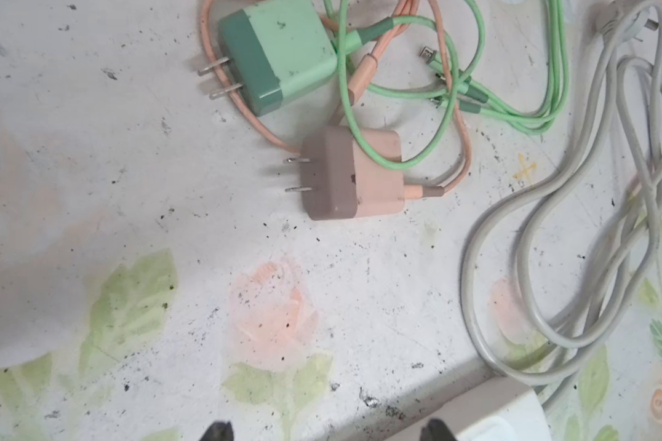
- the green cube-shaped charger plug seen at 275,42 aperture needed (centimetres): 4.8
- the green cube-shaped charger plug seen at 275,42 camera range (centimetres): 18.9
